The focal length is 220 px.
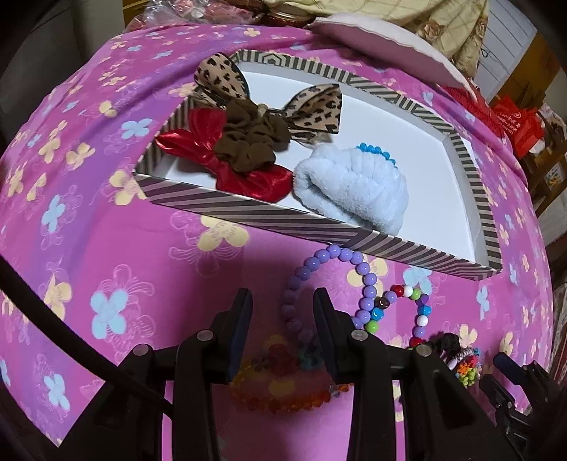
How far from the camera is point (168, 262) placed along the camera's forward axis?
0.130m

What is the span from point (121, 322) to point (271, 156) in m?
0.154

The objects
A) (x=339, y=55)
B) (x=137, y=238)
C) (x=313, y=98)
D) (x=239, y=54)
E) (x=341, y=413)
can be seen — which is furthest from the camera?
(x=339, y=55)

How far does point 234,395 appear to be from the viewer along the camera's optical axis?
0.105 metres

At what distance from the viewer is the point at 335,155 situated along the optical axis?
5.53 inches

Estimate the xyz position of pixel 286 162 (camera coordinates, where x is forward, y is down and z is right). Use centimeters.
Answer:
(17.5, -6.3, 0.2)

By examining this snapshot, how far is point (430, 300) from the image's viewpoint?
0.151 meters

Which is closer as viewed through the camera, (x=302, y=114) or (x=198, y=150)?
(x=198, y=150)

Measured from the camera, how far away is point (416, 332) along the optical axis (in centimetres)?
13.4

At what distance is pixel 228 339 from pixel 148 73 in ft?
1.057

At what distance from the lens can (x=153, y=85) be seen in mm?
185

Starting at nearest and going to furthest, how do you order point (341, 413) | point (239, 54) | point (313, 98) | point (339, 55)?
point (341, 413) → point (313, 98) → point (239, 54) → point (339, 55)

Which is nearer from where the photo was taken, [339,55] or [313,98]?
[313,98]

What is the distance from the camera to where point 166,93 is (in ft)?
0.647

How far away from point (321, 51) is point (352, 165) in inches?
13.58

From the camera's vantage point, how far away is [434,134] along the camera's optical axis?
0.249m

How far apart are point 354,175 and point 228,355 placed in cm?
12.4

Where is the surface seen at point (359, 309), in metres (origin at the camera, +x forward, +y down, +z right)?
(0.140, 0.049, 0.052)

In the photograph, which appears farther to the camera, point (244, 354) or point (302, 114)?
point (302, 114)

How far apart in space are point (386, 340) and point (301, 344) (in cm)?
6.5

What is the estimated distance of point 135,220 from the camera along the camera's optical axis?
5.37 inches

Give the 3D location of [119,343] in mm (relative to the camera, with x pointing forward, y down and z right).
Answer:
(102, 70, -110)

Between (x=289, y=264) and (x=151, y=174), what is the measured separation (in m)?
0.117
